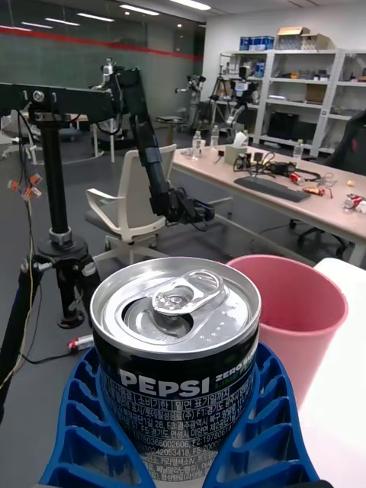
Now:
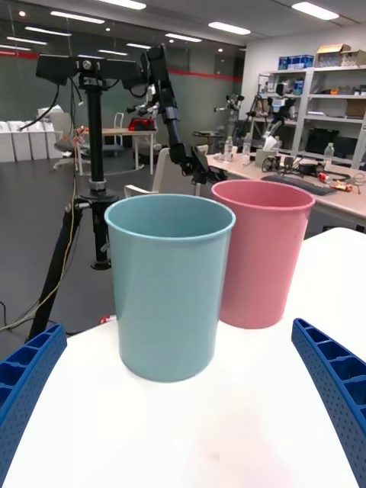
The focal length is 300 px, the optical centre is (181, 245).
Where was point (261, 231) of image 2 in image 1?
[291, 357]
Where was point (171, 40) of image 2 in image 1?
[126, 13]
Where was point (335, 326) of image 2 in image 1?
[356, 423]
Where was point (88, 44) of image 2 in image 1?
[33, 12]
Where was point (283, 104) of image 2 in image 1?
[246, 88]
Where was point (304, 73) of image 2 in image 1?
[265, 55]
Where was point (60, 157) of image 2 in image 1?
[9, 143]
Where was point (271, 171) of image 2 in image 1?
[242, 171]
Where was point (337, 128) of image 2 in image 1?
[297, 112]
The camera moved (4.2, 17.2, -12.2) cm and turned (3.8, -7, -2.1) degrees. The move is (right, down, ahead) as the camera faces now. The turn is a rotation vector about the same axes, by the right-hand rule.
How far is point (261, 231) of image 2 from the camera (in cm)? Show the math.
Same point in image 1: (291, 357)
Lens distortion: small
With the camera's turn undone = (291, 357) rotated by (-3.8, 7, 2.1) degrees = (334, 392)
Parallax in y = 392 − 231 = 161 px
Pixels from centre = 392 − 245 = 147 px
Depth = (focal length × move down − pixels from centre × move ahead) / parallax = (300 × 17.2 − 147 × (-12.2)) / 161 = (5160 − (-1793.4)) / 161 = 6953.4 / 161 = 43.2 cm
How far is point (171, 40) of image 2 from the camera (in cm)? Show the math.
Same point in image 1: (126, 13)
Lens distortion: small
With the camera's turn undone = (126, 13) rotated by (-3.8, 7, 2.1) degrees = (173, 45)
Parallax in y = 45 − 40 = 5 px, too small to triangulate
Depth by eye ≈ 671.2 cm
